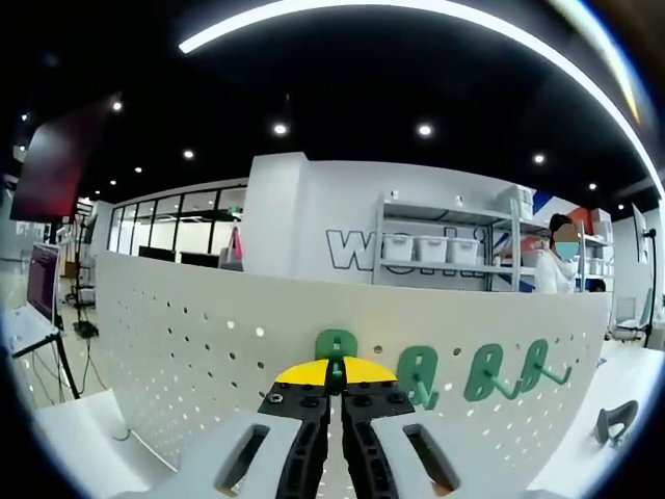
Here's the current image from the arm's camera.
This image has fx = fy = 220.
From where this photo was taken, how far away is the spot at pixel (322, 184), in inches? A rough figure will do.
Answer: 106 inches
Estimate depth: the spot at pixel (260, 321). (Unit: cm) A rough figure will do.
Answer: 14 centimeters
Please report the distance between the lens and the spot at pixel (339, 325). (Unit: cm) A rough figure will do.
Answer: 13 centimeters
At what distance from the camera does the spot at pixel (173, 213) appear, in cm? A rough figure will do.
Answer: 369 centimeters
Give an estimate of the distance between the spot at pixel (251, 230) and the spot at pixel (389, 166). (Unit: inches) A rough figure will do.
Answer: 75 inches
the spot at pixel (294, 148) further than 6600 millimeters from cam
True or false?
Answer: false
